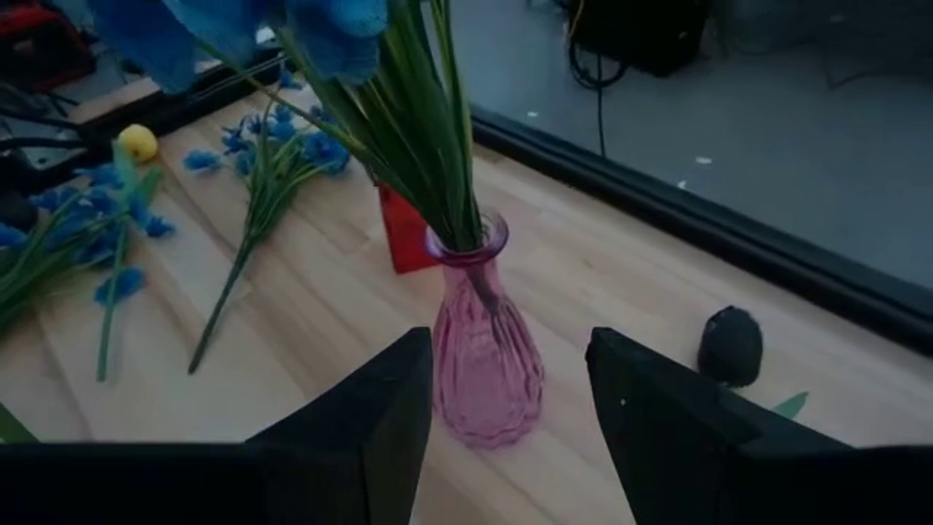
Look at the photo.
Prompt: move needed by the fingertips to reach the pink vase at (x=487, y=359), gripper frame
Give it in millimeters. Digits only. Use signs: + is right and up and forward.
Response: [-3, -70, 107]

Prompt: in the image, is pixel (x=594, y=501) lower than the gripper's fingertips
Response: yes

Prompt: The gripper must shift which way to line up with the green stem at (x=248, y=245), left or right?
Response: left

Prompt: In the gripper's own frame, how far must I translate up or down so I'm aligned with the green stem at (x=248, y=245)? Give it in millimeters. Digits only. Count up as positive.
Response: -69

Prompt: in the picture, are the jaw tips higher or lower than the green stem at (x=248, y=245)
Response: lower

